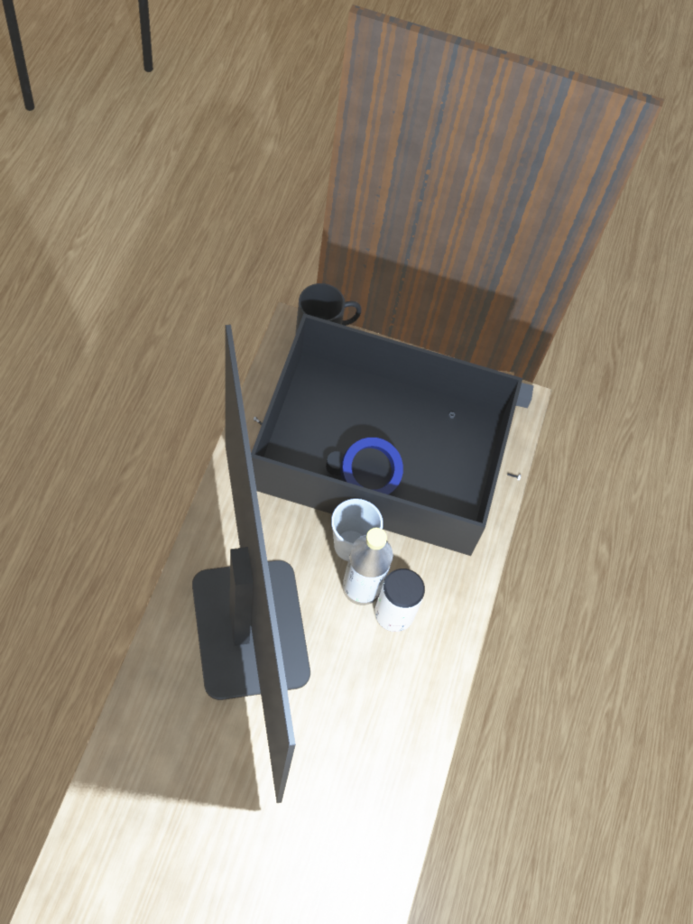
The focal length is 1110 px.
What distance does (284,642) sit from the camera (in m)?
1.79

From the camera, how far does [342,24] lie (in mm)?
3553

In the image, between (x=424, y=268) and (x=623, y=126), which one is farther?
(x=424, y=268)

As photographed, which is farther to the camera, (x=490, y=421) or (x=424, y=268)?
(x=424, y=268)

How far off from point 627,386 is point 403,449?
4.077 ft

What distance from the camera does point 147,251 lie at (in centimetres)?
307.4

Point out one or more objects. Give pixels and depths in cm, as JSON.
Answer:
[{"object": "monitor", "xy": [251, 605], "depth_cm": 162.7}, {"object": "bottle", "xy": [367, 568], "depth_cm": 171.2}]

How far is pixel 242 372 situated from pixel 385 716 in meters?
1.37

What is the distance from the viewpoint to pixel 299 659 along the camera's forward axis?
1783mm

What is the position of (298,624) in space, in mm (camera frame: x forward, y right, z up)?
(1809, -78, -265)

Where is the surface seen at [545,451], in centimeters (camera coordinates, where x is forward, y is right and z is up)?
(290.3, 51.9, 2.7)

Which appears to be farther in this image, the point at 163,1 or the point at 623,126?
the point at 163,1

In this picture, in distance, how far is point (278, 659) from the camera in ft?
4.37

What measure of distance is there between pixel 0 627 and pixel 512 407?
4.400ft

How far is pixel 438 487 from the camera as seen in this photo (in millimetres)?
1957

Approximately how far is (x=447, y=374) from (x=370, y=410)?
6.04 inches

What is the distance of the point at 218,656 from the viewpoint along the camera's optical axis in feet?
5.82

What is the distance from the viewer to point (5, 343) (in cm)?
289.7
